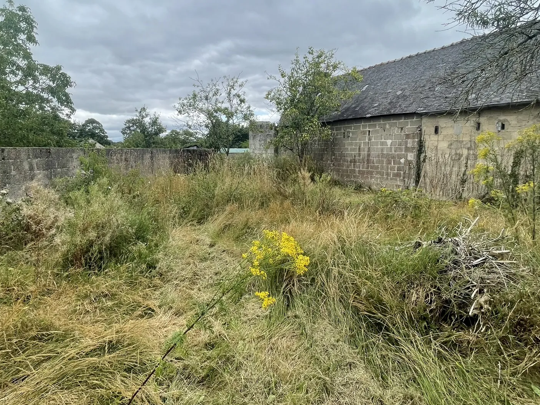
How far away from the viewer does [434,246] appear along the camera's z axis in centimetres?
233

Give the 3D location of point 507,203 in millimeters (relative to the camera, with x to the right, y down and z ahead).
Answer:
(2453, -19, 3077)

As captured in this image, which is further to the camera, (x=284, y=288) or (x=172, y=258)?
(x=172, y=258)

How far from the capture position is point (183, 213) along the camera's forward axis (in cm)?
458

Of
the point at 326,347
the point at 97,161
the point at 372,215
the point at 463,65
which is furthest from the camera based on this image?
the point at 463,65

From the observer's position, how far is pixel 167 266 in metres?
2.74

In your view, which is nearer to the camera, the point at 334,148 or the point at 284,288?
the point at 284,288

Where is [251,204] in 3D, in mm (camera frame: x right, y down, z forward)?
(-382, 13, 4752)

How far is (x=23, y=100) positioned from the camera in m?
8.15

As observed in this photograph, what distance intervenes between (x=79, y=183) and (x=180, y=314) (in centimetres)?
362

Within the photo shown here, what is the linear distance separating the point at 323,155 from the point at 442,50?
4.86 meters

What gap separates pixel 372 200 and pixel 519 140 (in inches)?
73.8

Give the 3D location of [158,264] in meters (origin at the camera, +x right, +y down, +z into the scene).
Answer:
(-1.21, 0.63, 2.71)

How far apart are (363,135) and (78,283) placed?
27.9ft

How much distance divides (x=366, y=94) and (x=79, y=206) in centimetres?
968

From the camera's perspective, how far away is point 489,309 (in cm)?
192

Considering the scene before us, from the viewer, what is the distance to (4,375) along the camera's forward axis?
1336 millimetres

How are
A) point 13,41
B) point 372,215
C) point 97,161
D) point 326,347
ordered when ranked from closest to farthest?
1. point 326,347
2. point 372,215
3. point 97,161
4. point 13,41

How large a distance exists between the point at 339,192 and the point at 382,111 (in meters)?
4.22

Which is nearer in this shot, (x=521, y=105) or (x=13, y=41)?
(x=521, y=105)

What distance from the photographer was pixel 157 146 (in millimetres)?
22944

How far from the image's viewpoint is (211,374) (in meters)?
1.67

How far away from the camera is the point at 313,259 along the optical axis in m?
2.58
